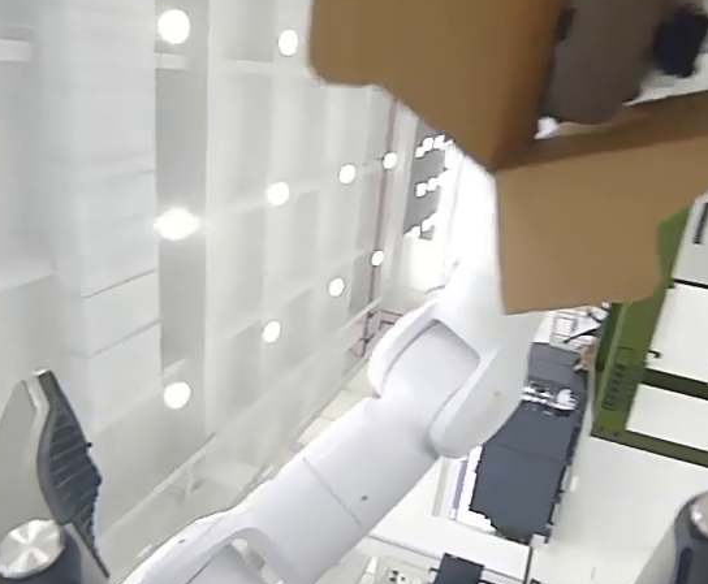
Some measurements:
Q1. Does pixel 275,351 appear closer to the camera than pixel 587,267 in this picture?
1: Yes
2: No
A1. 2

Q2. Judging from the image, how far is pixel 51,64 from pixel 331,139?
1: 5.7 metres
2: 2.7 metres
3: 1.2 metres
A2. 2

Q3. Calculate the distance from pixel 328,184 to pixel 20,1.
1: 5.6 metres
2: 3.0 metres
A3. 2

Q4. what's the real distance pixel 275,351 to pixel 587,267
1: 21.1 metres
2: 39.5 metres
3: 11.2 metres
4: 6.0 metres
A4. 4

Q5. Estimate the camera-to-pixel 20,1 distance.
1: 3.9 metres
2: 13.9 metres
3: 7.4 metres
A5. 1

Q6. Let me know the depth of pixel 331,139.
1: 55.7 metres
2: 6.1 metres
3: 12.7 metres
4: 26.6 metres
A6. 2

